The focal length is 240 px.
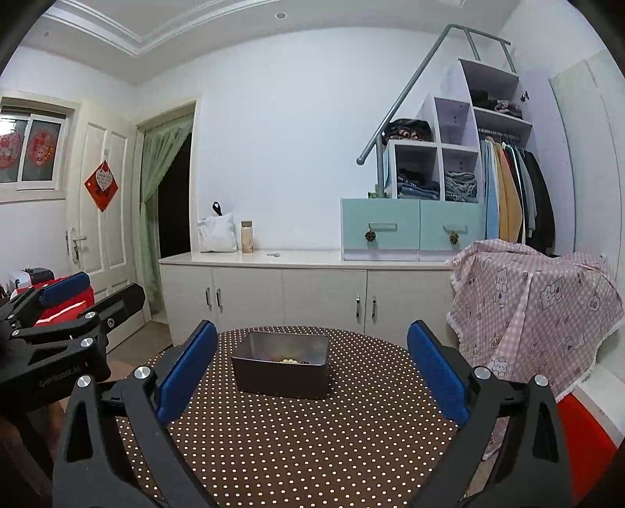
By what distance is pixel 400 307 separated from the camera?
100.2 cm

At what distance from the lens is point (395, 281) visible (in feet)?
3.260

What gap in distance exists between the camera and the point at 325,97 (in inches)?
52.57

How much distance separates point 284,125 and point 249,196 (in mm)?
524

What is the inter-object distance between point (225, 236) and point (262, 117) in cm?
83.7

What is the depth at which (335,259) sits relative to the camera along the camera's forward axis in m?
1.170

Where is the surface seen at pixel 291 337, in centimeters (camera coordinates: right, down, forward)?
(-3.5, 14.2, 40.6)

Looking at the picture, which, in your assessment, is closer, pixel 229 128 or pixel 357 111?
pixel 357 111

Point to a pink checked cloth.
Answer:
(535, 308)

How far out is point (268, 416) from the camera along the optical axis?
0.904 feet

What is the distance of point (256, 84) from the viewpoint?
1.402 m

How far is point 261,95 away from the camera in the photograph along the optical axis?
140.8cm

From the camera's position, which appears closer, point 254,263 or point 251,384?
point 251,384

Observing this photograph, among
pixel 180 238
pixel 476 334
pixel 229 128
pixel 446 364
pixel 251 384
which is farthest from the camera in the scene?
pixel 180 238

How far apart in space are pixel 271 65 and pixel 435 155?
1323mm

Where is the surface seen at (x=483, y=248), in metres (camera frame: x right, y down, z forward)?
(0.767, -0.032, 0.882)

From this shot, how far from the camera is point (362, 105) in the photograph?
1303mm

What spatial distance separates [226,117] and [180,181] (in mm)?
862
